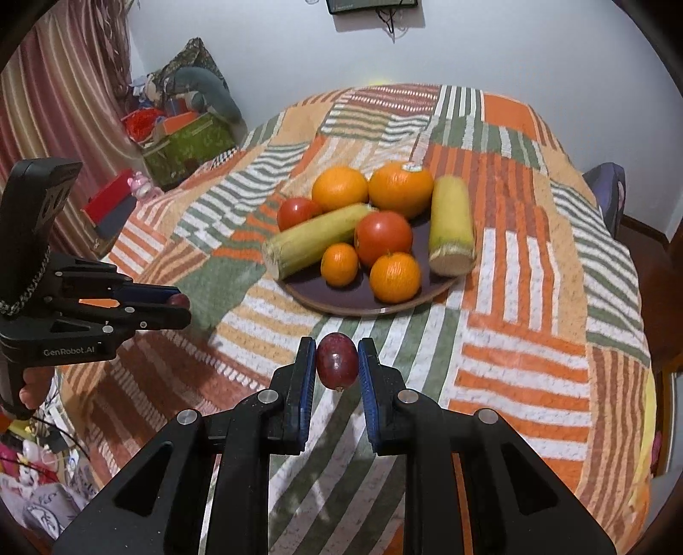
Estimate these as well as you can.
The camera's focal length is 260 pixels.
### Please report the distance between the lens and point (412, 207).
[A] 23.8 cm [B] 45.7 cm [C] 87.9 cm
[A] 23.8 cm

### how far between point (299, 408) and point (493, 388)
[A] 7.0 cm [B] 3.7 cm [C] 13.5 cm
[C] 13.5 cm

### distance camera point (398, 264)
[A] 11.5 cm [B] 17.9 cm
[B] 17.9 cm

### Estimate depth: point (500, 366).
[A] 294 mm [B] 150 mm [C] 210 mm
[B] 150 mm

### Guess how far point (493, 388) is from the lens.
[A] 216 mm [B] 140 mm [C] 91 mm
[B] 140 mm

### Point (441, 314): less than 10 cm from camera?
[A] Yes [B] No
[B] No

